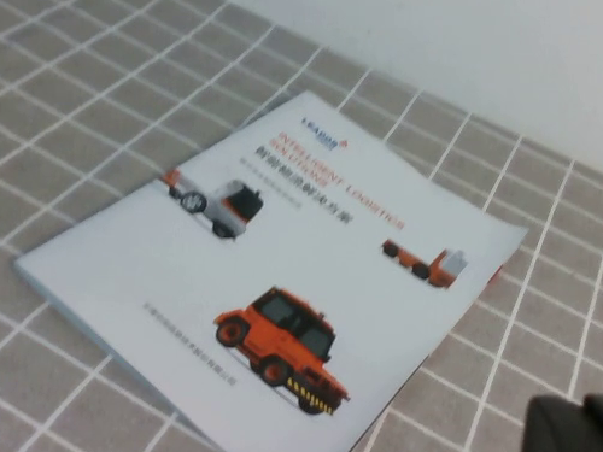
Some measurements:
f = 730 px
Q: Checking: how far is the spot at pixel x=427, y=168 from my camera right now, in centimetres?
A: 61.1 cm
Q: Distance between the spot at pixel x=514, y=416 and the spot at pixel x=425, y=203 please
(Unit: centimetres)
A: 18.9 cm
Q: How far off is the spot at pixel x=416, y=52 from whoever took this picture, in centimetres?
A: 67.2 cm
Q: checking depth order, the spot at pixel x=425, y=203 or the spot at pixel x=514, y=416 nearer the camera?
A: the spot at pixel x=514, y=416
